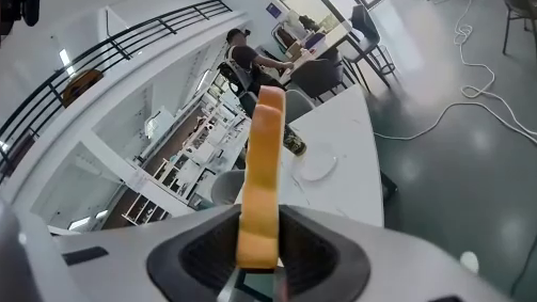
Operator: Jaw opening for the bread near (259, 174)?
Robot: About 2.2 cm.
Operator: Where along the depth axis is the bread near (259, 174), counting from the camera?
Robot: Maybe 10.1 cm.
